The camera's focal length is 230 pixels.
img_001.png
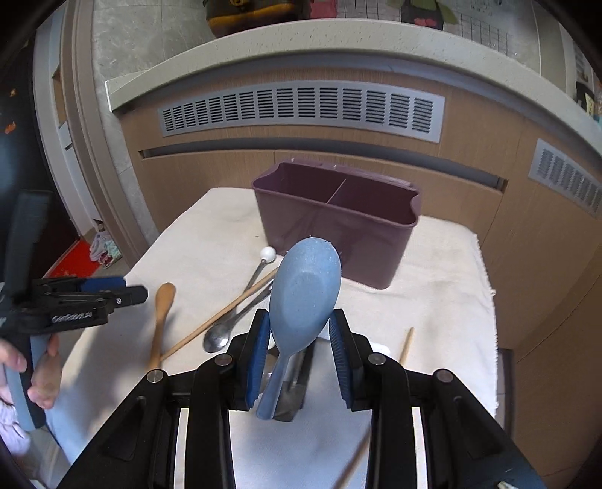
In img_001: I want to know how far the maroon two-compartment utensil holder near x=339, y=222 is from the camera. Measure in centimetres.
22.8cm.
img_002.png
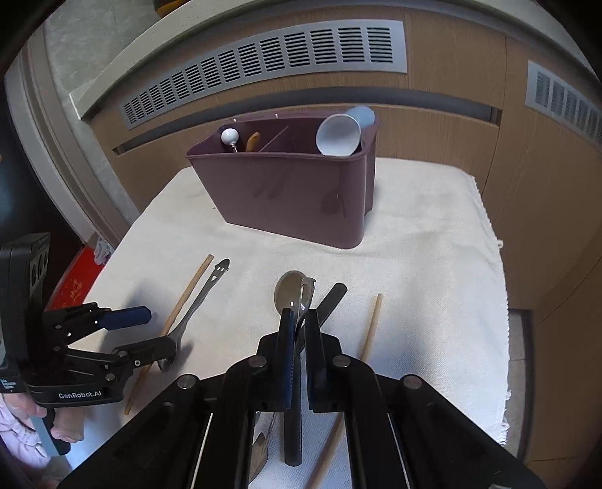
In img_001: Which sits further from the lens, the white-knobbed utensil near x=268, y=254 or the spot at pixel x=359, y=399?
The white-knobbed utensil near x=268, y=254.
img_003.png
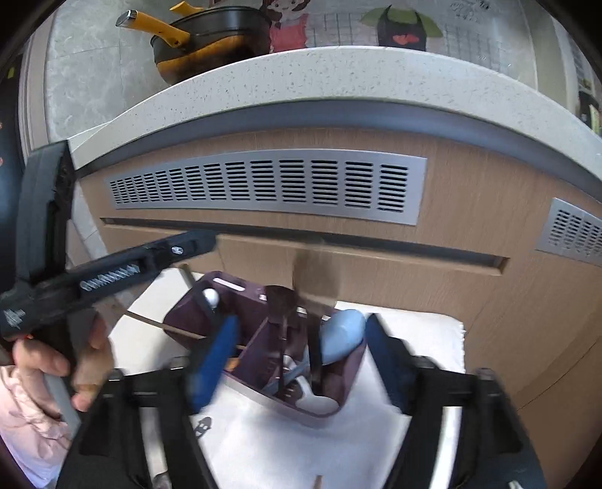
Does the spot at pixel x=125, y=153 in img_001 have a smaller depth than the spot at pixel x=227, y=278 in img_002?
No.
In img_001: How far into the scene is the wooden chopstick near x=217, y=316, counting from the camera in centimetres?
24.9cm.
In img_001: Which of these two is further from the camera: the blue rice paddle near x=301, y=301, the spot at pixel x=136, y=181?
The spot at pixel x=136, y=181.
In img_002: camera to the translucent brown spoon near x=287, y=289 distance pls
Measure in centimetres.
20.2cm.
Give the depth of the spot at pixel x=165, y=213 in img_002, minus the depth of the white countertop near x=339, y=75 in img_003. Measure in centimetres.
18.0cm.
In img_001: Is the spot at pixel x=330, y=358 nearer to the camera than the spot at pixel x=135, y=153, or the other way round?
The spot at pixel x=330, y=358.
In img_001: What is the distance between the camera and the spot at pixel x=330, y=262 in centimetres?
11.5cm.
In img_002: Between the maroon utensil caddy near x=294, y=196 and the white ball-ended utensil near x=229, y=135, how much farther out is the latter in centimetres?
4.4cm.
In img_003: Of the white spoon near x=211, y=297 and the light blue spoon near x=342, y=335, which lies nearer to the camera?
The light blue spoon.
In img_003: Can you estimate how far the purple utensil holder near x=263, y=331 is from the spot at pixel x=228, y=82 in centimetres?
25.3cm.
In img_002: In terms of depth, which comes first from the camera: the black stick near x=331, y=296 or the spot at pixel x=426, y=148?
The black stick near x=331, y=296.
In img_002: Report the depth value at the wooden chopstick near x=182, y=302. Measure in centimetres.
21.6cm.
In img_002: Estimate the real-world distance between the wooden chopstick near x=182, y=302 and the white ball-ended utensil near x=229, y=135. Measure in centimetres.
19.4cm.
